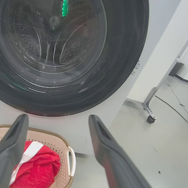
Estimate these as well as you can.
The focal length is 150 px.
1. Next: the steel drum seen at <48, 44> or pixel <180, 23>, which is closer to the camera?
the steel drum seen at <48, 44>
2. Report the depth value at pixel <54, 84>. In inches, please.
17.8in
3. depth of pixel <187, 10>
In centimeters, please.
101.0cm
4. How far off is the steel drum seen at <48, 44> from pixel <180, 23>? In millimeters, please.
921mm
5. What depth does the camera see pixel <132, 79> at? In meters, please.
0.507m
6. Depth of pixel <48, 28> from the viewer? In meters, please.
0.422m
